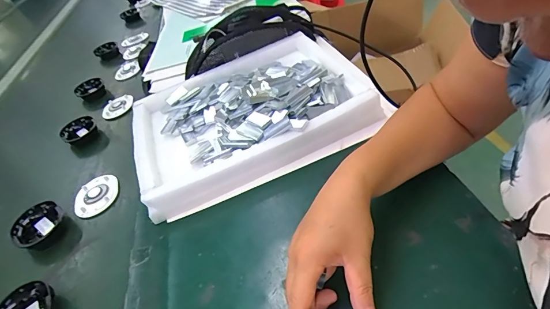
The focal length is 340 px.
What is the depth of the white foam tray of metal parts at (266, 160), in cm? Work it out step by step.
Edges: (135, 170), (364, 72)
Physical span: about 41.8 cm
Span in the image = sqrt((364 - 135)^2 + (170 - 72)^2) = 249 px
Depth = focal length * physical span / span in the image = 340 * 41.8 / 249 = 57.1 cm
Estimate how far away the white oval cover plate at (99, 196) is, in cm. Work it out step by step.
Edges: (74, 210), (118, 182)
Physical span: about 8.6 cm
Span in the image = sqrt((118 - 74)^2 + (210 - 182)^2) = 52 px
Depth = focal length * physical span / span in the image = 340 * 8.6 / 52 = 56.2 cm
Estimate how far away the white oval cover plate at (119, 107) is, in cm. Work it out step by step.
Edges: (101, 113), (133, 101)
Physical span: about 7.7 cm
Span in the image = sqrt((133 - 101)^2 + (113 - 101)^2) = 34 px
Depth = focal length * physical span / span in the image = 340 * 7.7 / 34 = 77.0 cm
